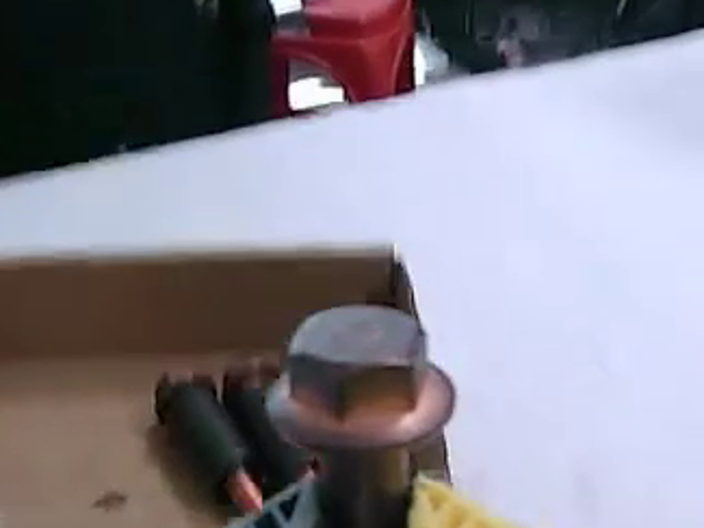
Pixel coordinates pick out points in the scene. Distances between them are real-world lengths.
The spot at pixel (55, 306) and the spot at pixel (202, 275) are 47 mm apart.
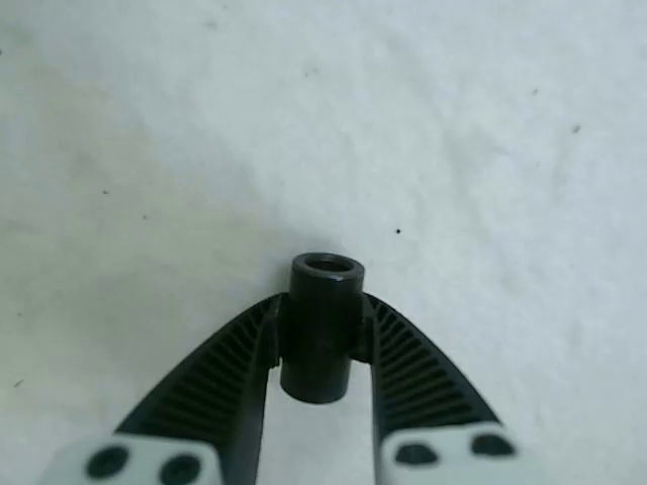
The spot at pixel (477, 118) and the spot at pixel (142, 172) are 83 mm apart.
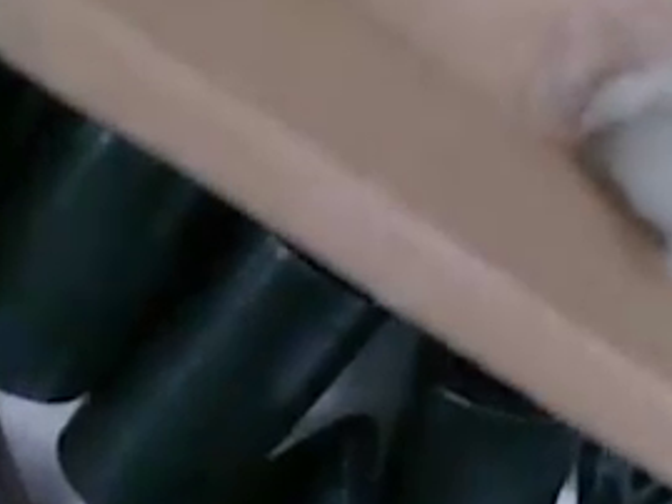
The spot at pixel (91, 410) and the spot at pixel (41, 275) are 16 mm apart.
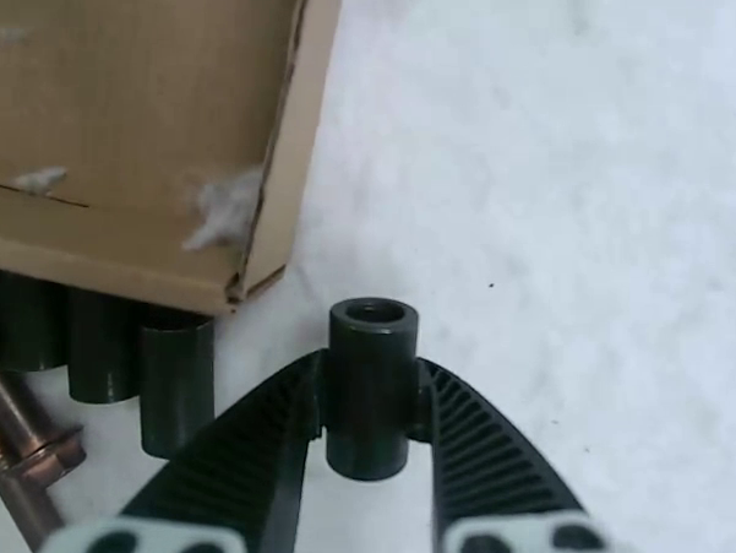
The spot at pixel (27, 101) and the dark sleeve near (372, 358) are 96 mm apart.
